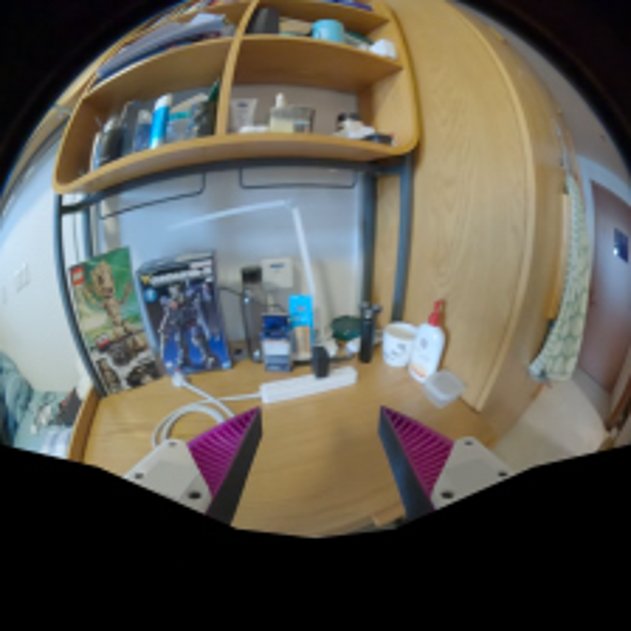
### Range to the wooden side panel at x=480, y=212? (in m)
0.369 metres

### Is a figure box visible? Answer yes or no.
Yes

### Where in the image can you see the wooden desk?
x=316, y=466

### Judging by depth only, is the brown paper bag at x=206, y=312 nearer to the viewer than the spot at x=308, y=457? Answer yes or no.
I can't find the brown paper bag in this picture.

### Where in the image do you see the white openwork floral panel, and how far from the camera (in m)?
I don't see a white openwork floral panel.

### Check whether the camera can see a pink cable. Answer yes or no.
No

